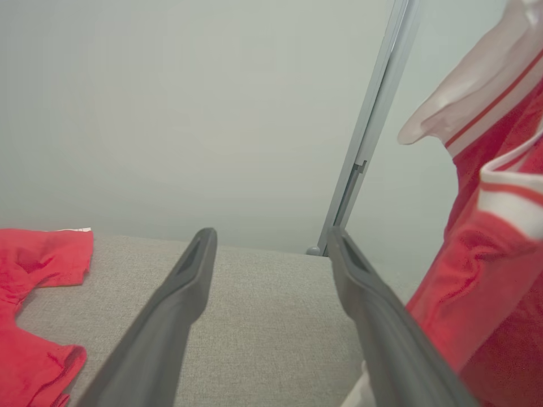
The spot at (140, 249) lies at roughly 38 centimeters from the camera.
The distance of the spot at (347, 268) from the spot at (108, 317) is about 26 centimeters.
From the viewpoint of this photo, the spot at (108, 317) is 25 centimeters away.
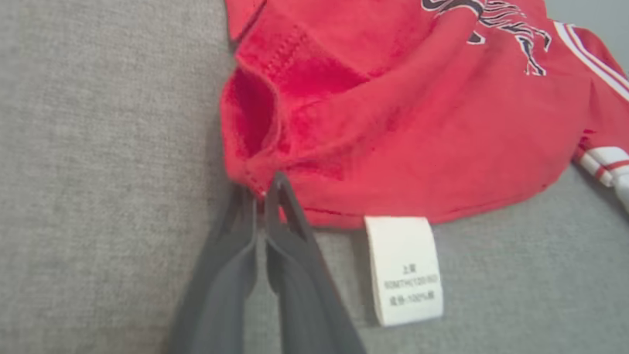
The spot at (169, 239) lies at roughly 10 centimeters from the camera.
The distance of the spot at (93, 32) from the spot at (384, 63) is about 13 centimeters.
From the viewpoint of this photo, the spot at (384, 63) is 19 centimeters away.
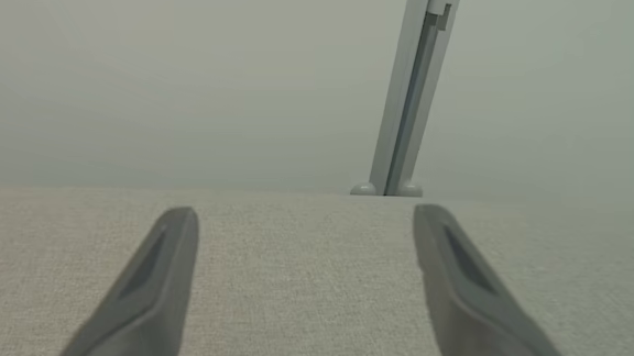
The spot at (284, 270) lies at roughly 34 centimeters from the camera.
The distance of the spot at (244, 84) from the spot at (260, 156) is about 10 centimeters.
From the viewpoint of this photo, the spot at (176, 286) is 9 centimeters away.
